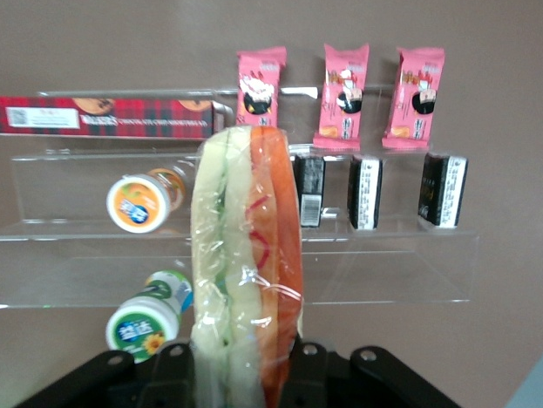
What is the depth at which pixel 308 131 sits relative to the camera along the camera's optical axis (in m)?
0.47

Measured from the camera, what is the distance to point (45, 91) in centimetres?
46.0

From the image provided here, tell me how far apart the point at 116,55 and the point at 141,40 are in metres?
0.04

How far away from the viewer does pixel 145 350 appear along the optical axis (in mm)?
279

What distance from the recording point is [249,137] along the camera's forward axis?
12.6 cm

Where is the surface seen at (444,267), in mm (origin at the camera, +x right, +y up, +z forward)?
(263, -96, 503)

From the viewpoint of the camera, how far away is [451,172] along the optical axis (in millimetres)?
337

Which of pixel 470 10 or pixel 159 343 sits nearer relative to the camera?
pixel 159 343

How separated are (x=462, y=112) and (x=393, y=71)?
4.48 inches

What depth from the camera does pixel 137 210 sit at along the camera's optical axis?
0.32m

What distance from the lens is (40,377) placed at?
0.55 meters

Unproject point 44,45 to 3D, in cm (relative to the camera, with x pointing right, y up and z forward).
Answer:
(-30.4, 21.2, 44.9)

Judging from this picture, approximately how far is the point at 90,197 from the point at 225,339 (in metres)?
0.45

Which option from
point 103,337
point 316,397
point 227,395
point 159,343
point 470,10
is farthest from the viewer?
point 103,337

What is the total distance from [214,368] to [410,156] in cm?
43.9

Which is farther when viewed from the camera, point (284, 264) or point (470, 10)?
point (470, 10)

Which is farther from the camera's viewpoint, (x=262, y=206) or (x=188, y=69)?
(x=188, y=69)

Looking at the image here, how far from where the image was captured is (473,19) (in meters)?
0.44

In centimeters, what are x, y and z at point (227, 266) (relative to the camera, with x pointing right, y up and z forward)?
(-1.5, -2.1, 11.6)

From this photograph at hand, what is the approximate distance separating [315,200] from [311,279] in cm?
20.3

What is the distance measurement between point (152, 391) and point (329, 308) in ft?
1.53

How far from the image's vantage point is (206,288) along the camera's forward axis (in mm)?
115

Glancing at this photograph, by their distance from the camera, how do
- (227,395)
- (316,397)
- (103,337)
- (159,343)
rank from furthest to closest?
(103,337)
(159,343)
(227,395)
(316,397)
